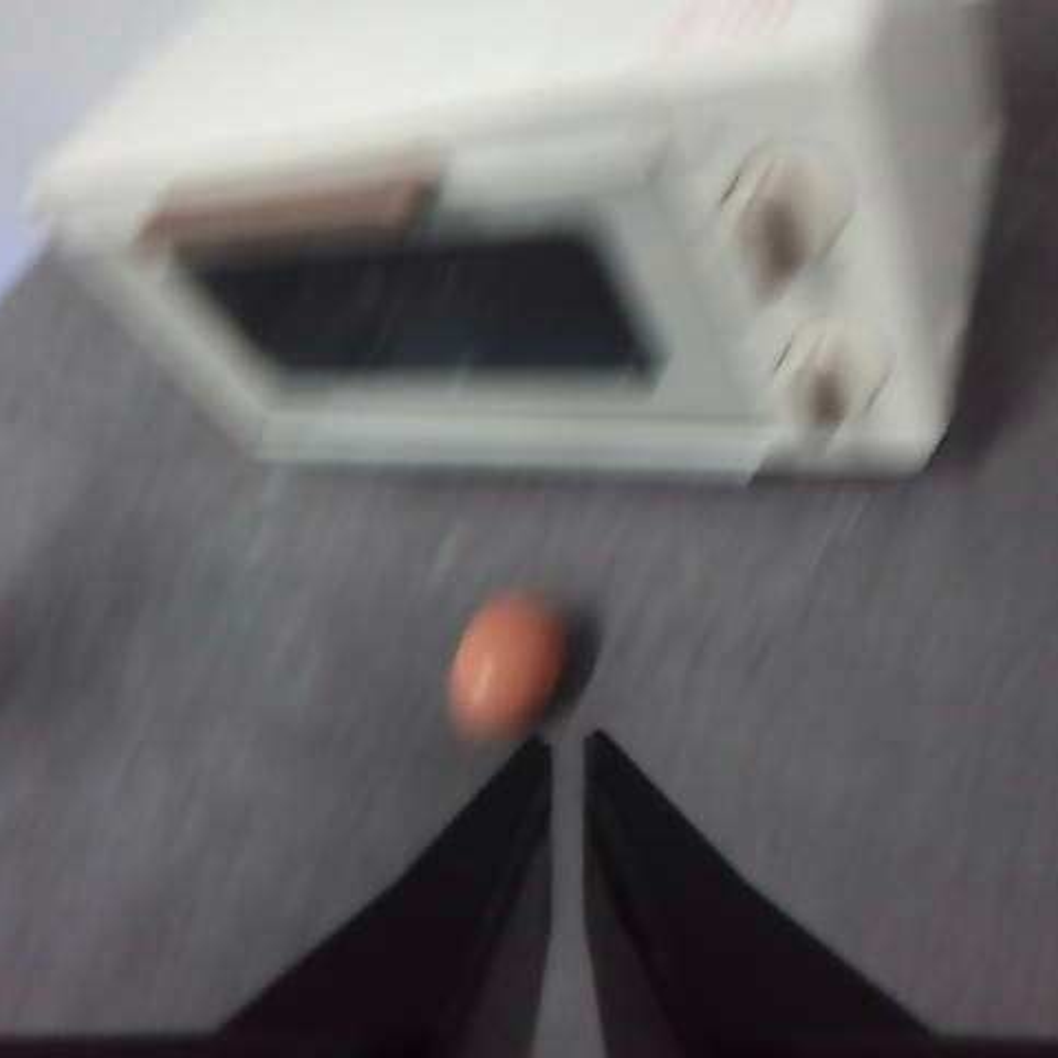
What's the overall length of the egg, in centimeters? About 6.1 centimeters.
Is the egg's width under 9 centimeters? yep
